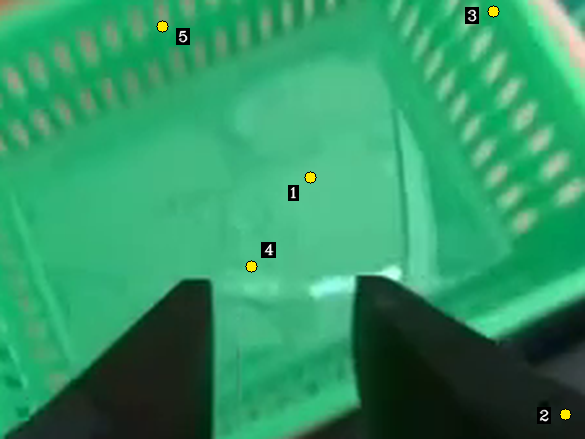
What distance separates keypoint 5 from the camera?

23.2 cm

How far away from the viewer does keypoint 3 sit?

20.6 cm

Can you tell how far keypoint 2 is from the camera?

7.2 cm

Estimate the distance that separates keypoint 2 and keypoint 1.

18.0 cm

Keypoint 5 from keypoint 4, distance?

7.2 cm

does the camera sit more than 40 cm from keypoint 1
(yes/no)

No

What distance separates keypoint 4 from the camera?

24.1 cm

